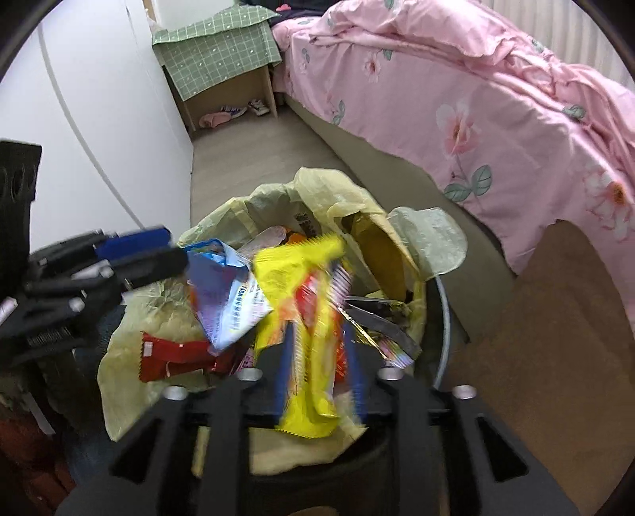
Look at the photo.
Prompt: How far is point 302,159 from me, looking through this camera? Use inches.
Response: approx. 41.3 in

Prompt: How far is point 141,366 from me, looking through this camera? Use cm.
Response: approx. 11.8 cm

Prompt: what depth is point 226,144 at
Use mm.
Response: approx. 1247 mm

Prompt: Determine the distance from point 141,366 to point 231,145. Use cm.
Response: approx. 140.0 cm

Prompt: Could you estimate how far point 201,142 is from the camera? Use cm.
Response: approx. 132.6 cm

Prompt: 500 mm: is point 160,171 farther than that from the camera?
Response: yes

